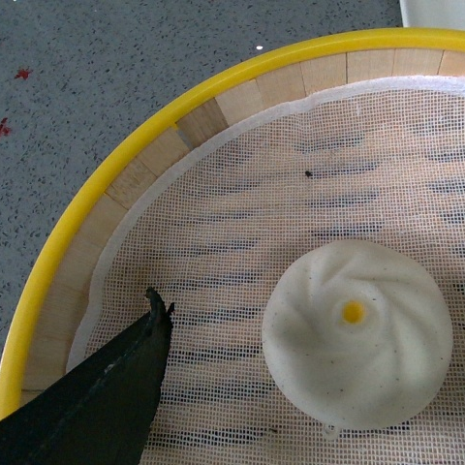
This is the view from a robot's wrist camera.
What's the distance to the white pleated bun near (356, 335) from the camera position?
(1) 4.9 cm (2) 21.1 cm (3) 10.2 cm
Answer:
3
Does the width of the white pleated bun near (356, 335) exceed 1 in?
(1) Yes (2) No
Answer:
1
